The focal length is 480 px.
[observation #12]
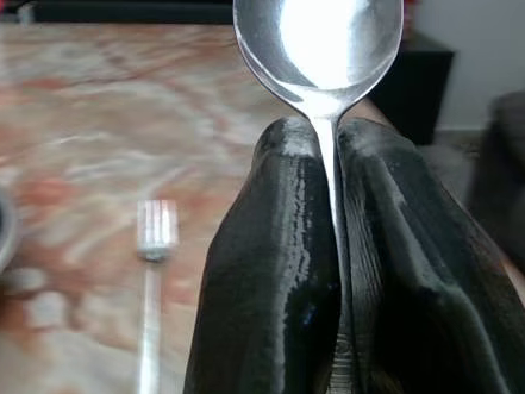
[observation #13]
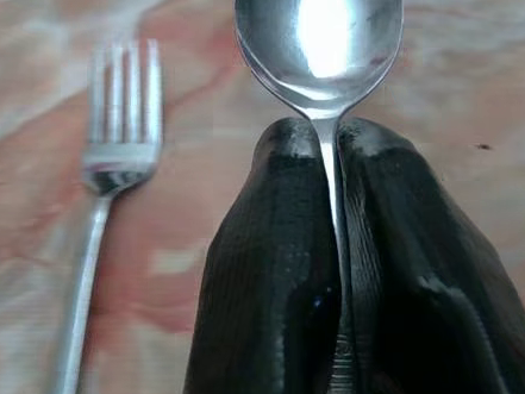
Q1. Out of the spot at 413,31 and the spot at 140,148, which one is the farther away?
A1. the spot at 413,31

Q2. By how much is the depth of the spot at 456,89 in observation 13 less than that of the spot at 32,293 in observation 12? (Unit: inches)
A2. 5.1 in

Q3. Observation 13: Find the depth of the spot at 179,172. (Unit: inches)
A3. roughly 5.9 in

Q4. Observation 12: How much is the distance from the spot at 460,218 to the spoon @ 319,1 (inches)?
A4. roughly 2.8 in

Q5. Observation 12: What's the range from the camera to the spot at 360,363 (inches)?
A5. roughly 2.8 in

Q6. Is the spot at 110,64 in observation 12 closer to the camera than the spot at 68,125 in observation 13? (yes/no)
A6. no

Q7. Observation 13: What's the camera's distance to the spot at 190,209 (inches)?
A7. roughly 5.5 in

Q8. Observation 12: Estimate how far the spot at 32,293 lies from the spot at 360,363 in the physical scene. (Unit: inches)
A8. roughly 10.8 in

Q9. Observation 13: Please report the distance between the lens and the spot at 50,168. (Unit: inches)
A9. roughly 6.0 in

